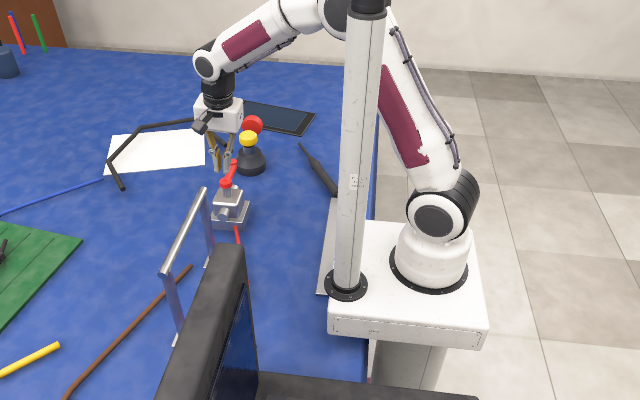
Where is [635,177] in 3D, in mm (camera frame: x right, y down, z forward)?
(1794, -128, 2745)

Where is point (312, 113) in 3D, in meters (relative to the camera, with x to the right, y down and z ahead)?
(-0.027, -0.312, 1.739)

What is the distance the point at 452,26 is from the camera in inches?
140.78

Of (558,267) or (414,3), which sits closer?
(558,267)

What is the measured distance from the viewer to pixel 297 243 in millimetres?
1247

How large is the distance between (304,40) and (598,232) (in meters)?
2.481

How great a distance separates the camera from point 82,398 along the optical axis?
920 mm

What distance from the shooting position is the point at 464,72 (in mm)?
3755

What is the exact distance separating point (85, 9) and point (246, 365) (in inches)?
155.42

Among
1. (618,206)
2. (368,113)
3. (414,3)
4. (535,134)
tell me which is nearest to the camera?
(368,113)

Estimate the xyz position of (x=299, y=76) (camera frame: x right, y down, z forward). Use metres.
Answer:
(-0.084, -0.507, 1.983)

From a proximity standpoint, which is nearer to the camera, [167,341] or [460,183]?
[460,183]

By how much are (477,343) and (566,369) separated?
1.128 metres

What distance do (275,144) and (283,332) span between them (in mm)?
731

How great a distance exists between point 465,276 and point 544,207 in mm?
1761

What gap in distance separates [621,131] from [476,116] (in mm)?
915

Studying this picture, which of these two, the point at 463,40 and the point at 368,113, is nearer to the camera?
the point at 368,113

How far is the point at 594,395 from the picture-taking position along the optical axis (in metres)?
1.736

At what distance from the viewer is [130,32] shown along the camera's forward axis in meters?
3.905

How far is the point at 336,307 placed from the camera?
0.942 meters

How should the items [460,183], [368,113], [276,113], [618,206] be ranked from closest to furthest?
[368,113] < [460,183] < [276,113] < [618,206]

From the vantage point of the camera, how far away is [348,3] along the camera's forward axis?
728 mm

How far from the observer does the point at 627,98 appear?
347.1cm
